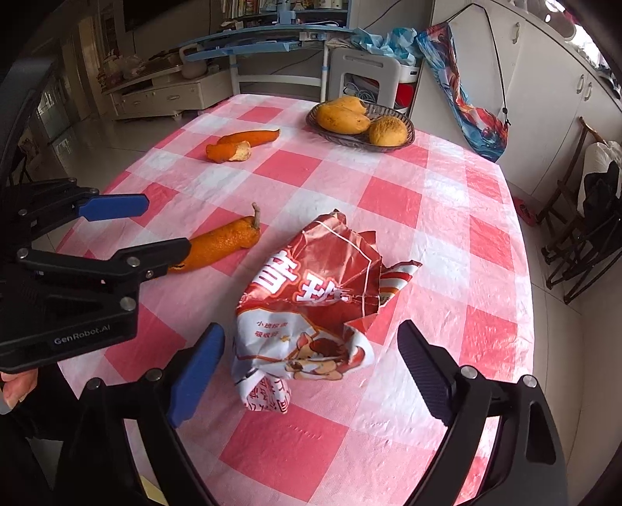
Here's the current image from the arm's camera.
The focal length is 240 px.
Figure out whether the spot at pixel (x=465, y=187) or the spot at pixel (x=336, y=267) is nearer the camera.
The spot at pixel (x=336, y=267)

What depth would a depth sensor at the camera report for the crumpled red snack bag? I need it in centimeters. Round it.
12 cm

